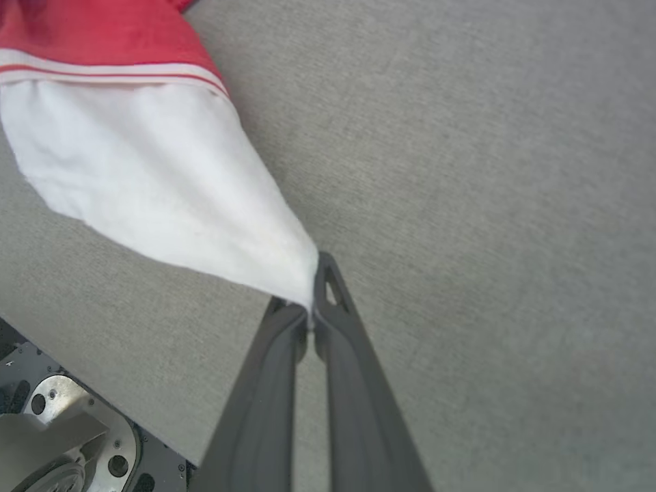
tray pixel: Tray not visible
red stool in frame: No
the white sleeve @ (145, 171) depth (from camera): 12.8 cm
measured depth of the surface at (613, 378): 16.3 cm
